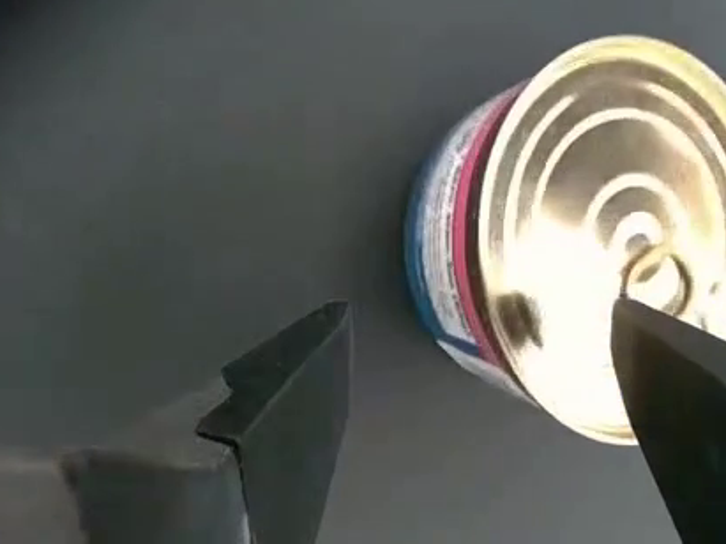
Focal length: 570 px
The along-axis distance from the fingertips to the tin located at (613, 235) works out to 0.6 inches.
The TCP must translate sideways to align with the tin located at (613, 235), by 1.1 inches to the right.
